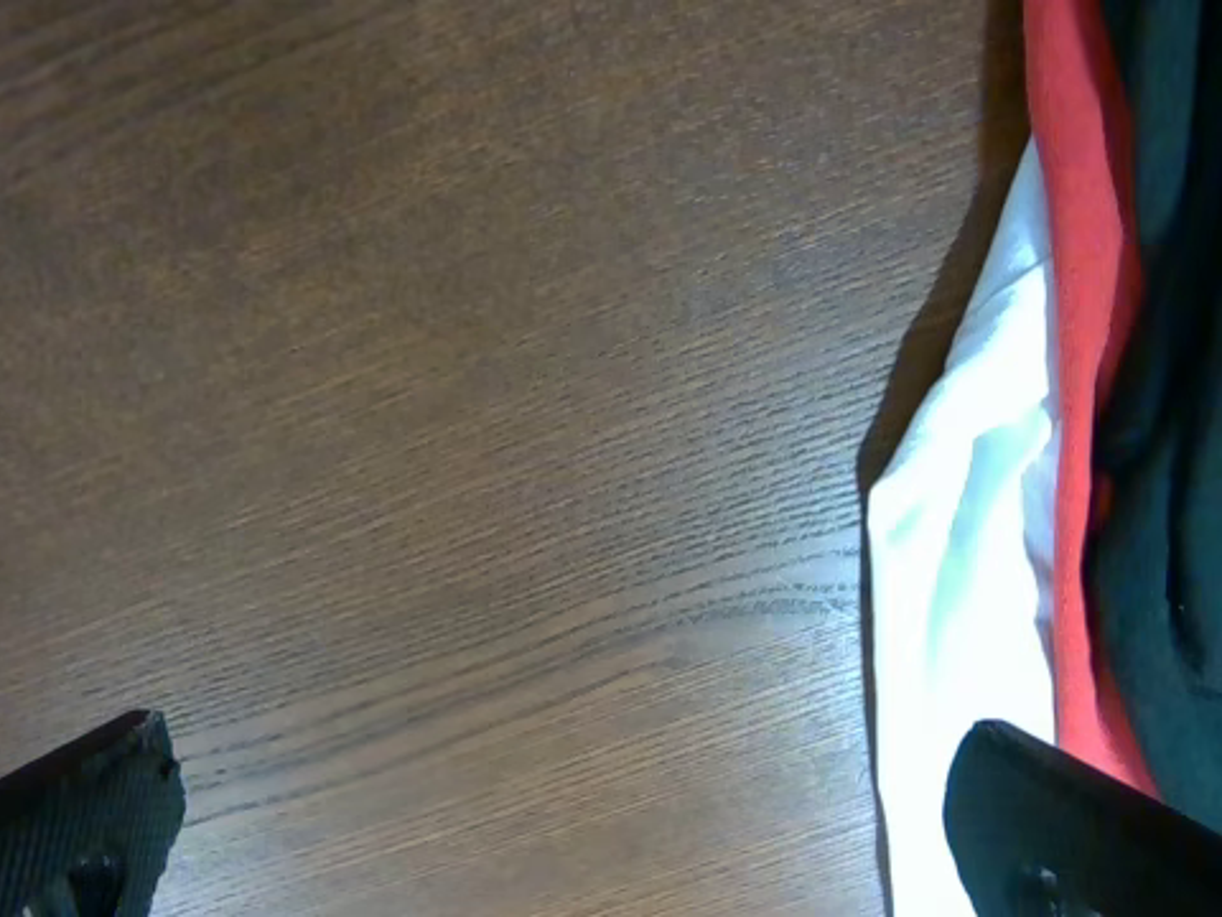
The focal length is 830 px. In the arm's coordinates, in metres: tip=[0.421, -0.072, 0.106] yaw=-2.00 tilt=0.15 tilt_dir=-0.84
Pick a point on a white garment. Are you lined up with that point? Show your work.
White garment: pixel (966, 584)
Going straight down, the gripper lands at: (537, 456)
Offset right in the picture ~ 0.114 m
Offset up in the picture ~ -0.036 m
Picture right, in the arm's axes = (cos(yaw), sin(yaw)) = (cos(-2.00), sin(-2.00)) = (-0.416, -0.909)
Picture up, in the arm's axes = (-sin(yaw), cos(yaw)) = (0.909, -0.416)
Move = offset right * picture right + offset up * picture up = 0.114 * (-0.416, -0.909) + (-0.036) * (0.909, -0.416) = (-0.080, -0.089) m
Goal = tip + move = (0.421, -0.072) + (-0.080, -0.089) = (0.341, -0.161) m
Length of the move = sqrt((-0.080)**2 + (-0.089)**2) = 0.120 m
Lined up (within 0.02 m)? 0.120 >= 0.02, so no
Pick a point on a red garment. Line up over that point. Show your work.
Red garment: pixel (1067, 306)
Going straight down, the gripper lands at: (537, 456)
Offset right in the picture ~ 0.120 m
Offset up in the picture ~ 0.040 m
Picture right, in the arm's axes = (cos(yaw), sin(yaw)) = (cos(-2.00), sin(-2.00)) = (-0.416, -0.909)
Picture up, in the arm's axes = (-sin(yaw), cos(yaw)) = (0.909, -0.416)
Move = offset right * picture right + offset up * picture up = 0.120 * (-0.416, -0.909) + 0.040 * (0.909, -0.416) = (-0.014, -0.126) m
Goal = tip + move = (0.421, -0.072) + (-0.014, -0.126) = (0.407, -0.198) m
Length of the move = sqrt((-0.014)**2 + (-0.126)**2) = 0.127 m
Lined up to begin with (within 0.02 m)? 0.127 >= 0.02, so no
